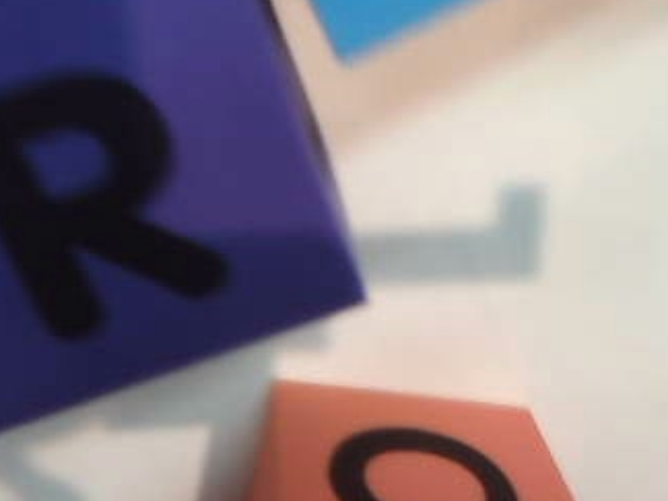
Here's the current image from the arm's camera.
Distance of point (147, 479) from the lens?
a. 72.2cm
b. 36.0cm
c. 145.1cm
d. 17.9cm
d

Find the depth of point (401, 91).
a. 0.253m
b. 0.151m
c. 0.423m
b

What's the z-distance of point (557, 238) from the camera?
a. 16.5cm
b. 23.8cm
a

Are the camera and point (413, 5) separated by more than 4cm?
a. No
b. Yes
b

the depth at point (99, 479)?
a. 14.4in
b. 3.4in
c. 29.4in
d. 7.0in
d

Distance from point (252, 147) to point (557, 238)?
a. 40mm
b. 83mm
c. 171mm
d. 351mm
b

